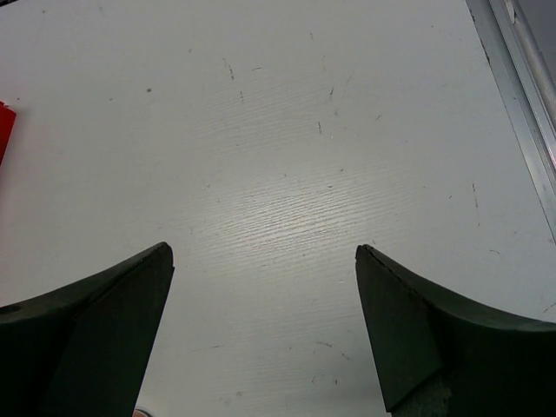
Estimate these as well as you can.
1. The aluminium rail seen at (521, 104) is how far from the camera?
0.354 m from the camera.
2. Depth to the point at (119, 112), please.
It's about 0.438 m away.
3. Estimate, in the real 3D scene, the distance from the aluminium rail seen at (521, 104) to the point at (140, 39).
About 0.467 m apart.
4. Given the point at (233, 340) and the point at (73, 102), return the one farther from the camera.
It would be the point at (73, 102).
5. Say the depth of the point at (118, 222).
That's 0.409 m.
